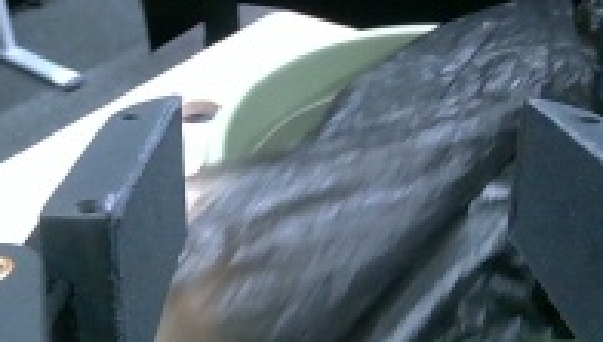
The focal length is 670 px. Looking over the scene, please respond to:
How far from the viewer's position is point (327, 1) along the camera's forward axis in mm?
1784

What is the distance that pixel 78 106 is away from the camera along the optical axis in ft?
6.470

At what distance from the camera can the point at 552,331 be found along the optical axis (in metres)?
0.194

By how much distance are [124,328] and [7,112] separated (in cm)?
206.6

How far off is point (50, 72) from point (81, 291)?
7.135 feet

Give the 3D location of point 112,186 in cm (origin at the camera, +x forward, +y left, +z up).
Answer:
(7.6, 2.1, -0.2)

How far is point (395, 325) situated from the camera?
0.550 feet

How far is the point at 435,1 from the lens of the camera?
158.7cm

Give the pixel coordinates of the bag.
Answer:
(364, 241)

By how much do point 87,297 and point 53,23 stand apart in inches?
102.64

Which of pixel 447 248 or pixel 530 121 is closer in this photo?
pixel 530 121

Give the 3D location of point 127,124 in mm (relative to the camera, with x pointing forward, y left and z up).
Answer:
(92, 24, 6)

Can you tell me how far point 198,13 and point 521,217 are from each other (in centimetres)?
191.2

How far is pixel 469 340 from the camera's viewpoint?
0.574 ft

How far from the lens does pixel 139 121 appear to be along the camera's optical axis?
92 mm

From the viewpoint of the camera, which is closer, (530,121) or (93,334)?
(93,334)

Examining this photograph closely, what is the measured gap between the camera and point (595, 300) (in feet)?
0.283

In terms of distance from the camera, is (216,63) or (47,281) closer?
(47,281)
